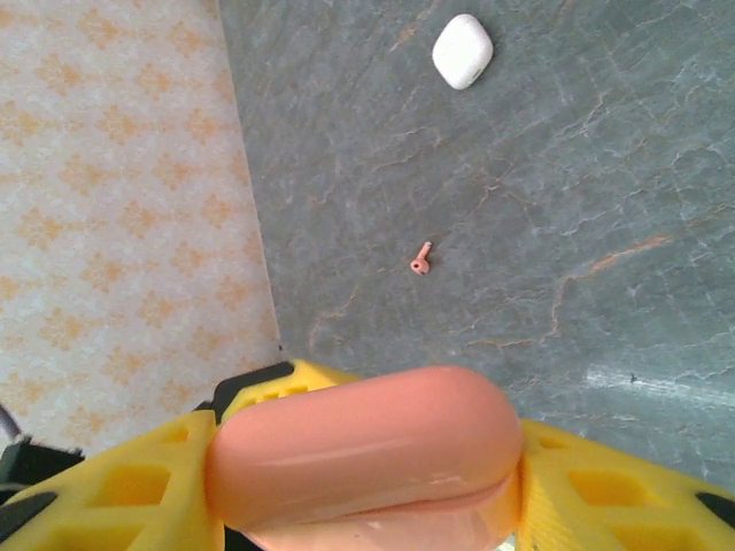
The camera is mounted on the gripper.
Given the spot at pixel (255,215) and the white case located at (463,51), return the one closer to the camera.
white case located at (463,51)
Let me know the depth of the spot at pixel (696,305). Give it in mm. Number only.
263
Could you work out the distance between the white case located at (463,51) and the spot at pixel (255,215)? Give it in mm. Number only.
552
